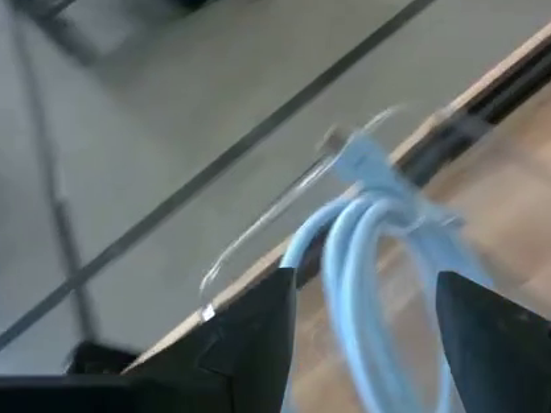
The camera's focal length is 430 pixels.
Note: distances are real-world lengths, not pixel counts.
point (x=274, y=75) to point (x=138, y=184) dist	0.74m
distance from camera to point (x=31, y=211)	2.15m
measured depth of point (x=143, y=128)	2.08m
distance camera to point (x=329, y=38)	1.81m
point (x=274, y=75) depth beyond point (x=323, y=122)	0.25m
